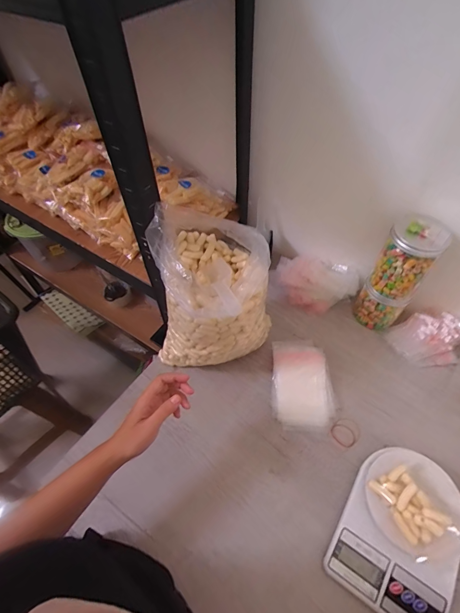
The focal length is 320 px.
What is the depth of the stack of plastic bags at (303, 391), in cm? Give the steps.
Edge pixels: (303, 343), (303, 428)
True size ≈ 16.1 cm
Apparent size = 428 - 343 = 85 px
Depth = focal length · true size / apparent size = 320 · 16.1 / 85 = 60.6 cm
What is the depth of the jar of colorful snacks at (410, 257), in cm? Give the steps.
Edge pixels: (433, 218), (377, 293)
True size ≈ 16.7 cm
Apparent size = √((433 - 377)² + (293 - 218)²) = 94 px
Depth = focal length · true size / apparent size = 320 · 16.7 / 94 = 56.9 cm
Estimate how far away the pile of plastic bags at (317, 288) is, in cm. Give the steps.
Edge pixels: (276, 269), (357, 291)
True size ≈ 19.2 cm
Apparent size = √((357 - 276)² + (291 - 269)²) = 84 px
Depth = focal length · true size / apparent size = 320 · 19.2 / 84 = 73.1 cm
